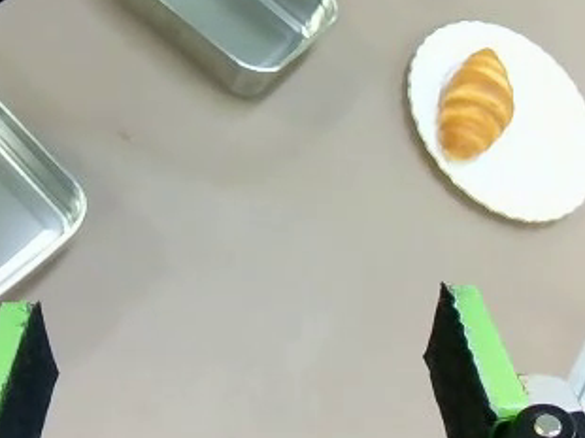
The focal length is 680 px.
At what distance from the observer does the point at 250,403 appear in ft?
1.581

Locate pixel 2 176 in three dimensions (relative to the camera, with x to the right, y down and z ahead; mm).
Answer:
(-216, -29, 479)

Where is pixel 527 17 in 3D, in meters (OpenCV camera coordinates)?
(0.279, -0.224, 0.743)

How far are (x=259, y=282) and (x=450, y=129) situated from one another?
0.223 meters

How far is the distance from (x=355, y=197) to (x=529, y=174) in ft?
0.637

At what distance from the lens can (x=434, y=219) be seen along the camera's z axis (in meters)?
0.594

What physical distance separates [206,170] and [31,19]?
0.203 meters

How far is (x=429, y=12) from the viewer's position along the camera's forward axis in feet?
2.271

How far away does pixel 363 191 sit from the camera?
1.903ft

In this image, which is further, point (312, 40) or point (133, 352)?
point (312, 40)

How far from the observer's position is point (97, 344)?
1.511 ft

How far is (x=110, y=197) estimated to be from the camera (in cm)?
50.5

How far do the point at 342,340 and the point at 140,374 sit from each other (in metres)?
0.156

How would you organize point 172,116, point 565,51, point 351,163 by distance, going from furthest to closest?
point 565,51, point 351,163, point 172,116

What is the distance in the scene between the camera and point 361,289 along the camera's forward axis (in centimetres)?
54.5

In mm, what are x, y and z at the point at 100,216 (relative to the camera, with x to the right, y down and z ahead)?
(-142, -1, 496)

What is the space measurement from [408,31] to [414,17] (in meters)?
0.022

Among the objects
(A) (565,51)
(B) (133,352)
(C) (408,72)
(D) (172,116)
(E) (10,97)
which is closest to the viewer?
(B) (133,352)

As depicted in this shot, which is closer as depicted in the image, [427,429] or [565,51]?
[427,429]

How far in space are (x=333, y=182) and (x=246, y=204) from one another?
0.081 metres

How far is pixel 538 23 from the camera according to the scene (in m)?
0.745

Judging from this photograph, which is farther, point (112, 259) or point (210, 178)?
point (210, 178)

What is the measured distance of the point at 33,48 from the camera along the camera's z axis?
529 mm
